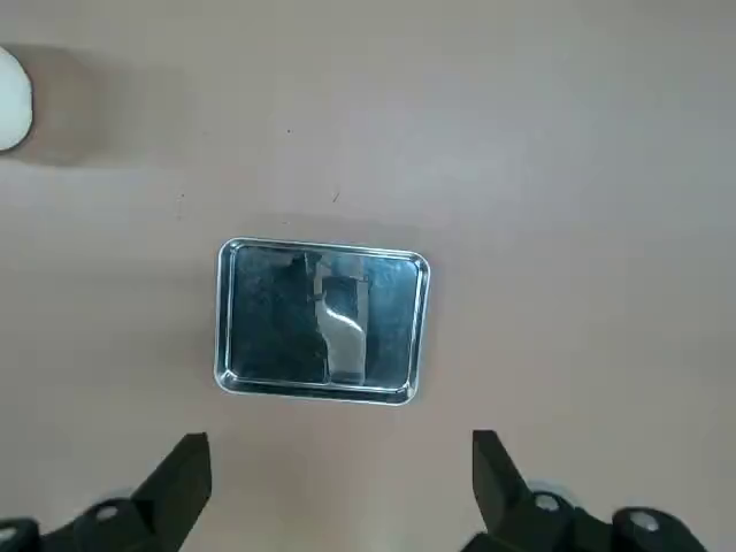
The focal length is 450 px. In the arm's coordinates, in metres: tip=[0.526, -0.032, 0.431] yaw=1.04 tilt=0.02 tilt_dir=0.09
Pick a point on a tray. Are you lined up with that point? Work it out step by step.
Tray: pixel (322, 322)
Spot straight below the gripper: (360, 278)
Gap right in the picture: about -0.050 m
Gap up in the picture: about -0.057 m
Picture right, in the arm's axes = (cos(yaw), sin(yaw)) = (cos(1.04), sin(1.04)) = (0.506, 0.862)
Picture up, in the arm's axes = (-sin(yaw), cos(yaw)) = (-0.862, 0.506)
Move = gap right * picture right + gap up * picture up = -0.050 * (0.506, 0.862) + (-0.057) * (-0.862, 0.506) = (0.024, -0.072) m
Goal = tip + move = (0.526, -0.032) + (0.024, -0.072) = (0.550, -0.104) m
Distance to move = sqrt(0.024^2 + (-0.072)^2) = 0.076 m
Lined up (within 0.02 m)? 0.076 >= 0.02, so no
